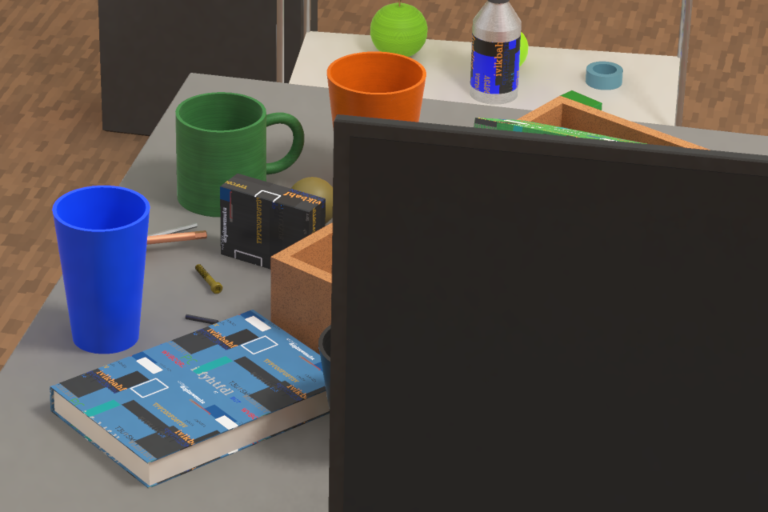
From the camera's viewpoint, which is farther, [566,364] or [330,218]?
[330,218]

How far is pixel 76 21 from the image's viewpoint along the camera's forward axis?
436.1 cm

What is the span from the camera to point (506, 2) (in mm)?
3348

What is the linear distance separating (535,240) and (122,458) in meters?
0.558

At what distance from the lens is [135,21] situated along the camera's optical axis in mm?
3904

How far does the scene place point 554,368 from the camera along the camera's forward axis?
58.13 inches

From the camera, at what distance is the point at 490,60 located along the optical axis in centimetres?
336.7

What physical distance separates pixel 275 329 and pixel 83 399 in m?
0.174

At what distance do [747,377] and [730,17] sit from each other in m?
3.036

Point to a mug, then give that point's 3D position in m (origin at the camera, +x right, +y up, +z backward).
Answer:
(225, 146), at (-0.133, 0.092, -2.202)

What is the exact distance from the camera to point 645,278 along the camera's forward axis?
143.9 centimetres

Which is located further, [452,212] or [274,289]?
[274,289]

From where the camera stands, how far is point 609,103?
3.407 meters

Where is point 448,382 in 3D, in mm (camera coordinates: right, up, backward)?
(37, -72, -1493)

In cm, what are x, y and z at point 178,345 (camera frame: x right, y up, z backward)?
(-15.7, -6.8, -200.9)

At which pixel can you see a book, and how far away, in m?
[195, 398], 1.944 m

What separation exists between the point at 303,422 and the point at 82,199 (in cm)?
25.3

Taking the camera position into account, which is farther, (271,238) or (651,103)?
(651,103)

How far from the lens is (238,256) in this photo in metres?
2.169
